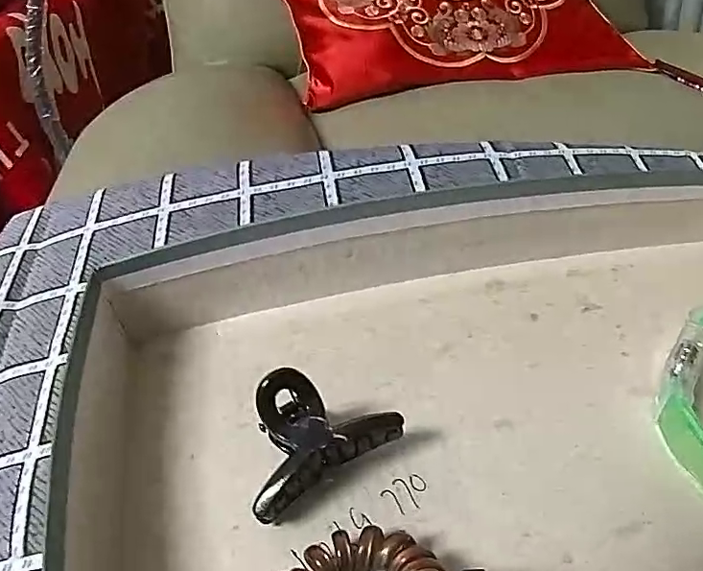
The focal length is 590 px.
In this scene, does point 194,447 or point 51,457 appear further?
point 194,447

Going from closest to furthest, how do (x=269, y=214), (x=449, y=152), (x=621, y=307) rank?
(x=621, y=307), (x=269, y=214), (x=449, y=152)

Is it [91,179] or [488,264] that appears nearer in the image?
[488,264]

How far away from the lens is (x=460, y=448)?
0.501 ft

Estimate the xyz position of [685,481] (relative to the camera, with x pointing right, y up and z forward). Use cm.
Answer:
(9.0, -5.0, 13.5)

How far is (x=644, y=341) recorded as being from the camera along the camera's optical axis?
0.582 ft

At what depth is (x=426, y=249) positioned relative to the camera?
20.2 centimetres

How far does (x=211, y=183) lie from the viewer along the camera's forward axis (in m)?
0.285

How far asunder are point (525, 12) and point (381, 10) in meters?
0.168

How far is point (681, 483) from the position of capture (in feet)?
0.444

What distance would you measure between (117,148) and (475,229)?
1.228ft

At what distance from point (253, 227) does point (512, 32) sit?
1.860 ft

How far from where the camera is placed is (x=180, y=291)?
0.193 metres

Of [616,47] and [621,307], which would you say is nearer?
[621,307]

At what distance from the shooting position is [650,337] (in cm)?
17.9

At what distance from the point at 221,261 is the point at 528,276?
4.17 inches

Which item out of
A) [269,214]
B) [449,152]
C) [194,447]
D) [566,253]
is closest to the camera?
[194,447]

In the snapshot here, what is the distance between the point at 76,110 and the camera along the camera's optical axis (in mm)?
837

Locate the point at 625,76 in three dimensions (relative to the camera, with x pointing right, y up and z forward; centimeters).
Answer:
(30.4, 26.3, 61.5)

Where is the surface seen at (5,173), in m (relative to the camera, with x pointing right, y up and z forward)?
(-0.389, 0.149, 0.584)

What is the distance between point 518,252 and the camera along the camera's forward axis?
20.9 cm

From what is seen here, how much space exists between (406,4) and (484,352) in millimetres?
568

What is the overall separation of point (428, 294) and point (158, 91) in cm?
48.4
